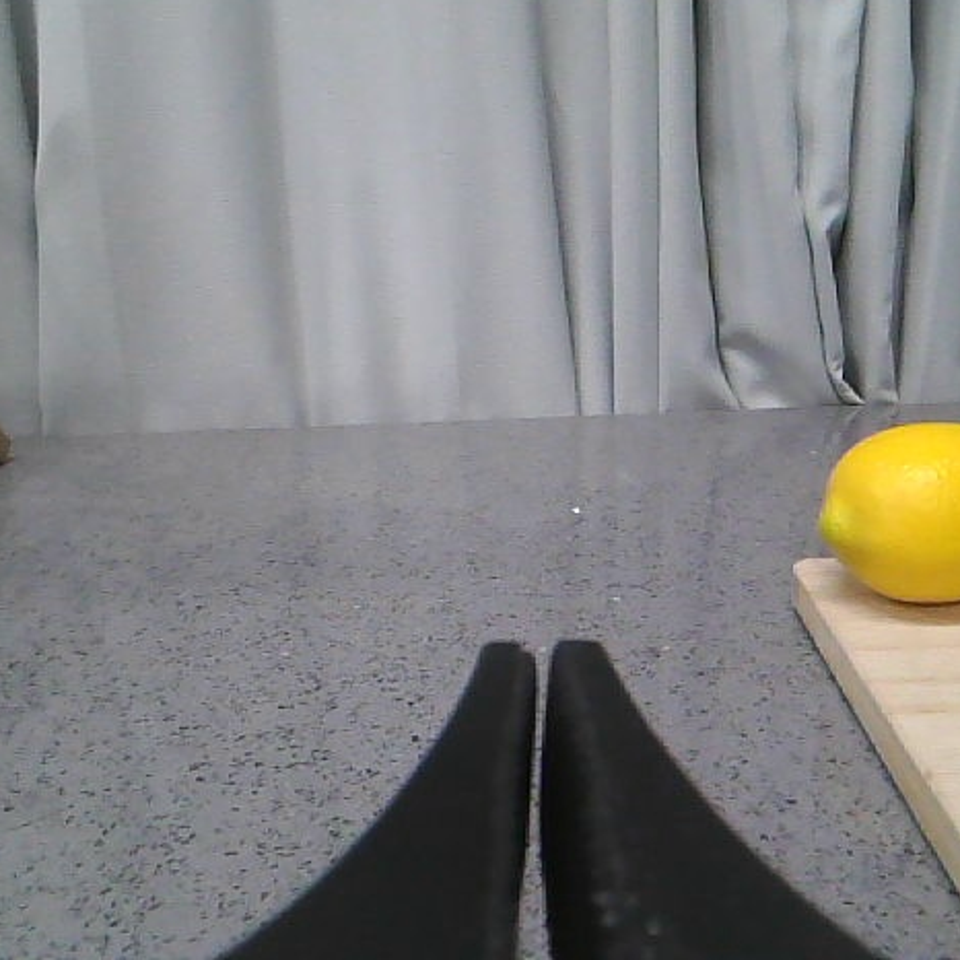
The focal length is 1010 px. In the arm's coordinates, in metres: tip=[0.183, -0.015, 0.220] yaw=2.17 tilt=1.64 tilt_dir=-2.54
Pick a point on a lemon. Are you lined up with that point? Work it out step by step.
Lemon: at (942, 507)
Going straight down, the gripper lands: below the image
Gap right in the image ≈ 0.134 m
Gap up in the image ≈ 0.215 m
Image right, in the arm's axes = (cos(yaw), sin(yaw)) = (cos(2.17), sin(2.17)) = (-0.564, 0.826)
Image up, in the arm's axes = (-sin(yaw), cos(yaw)) = (-0.826, -0.564)
Move = gap right × image right + gap up × image up = 0.134 × (-0.564, 0.826) + 0.215 × (-0.826, -0.564) = (-0.253, -0.011) m
Goal = tip + move = (0.183, -0.015) + (-0.253, -0.011) = (-0.070, -0.026) m
Distance to move = √((-0.253)² + (-0.011)²) = 0.253 m
Lined up (within 0.02 m)? 0.253 ≥ 0.02, so no
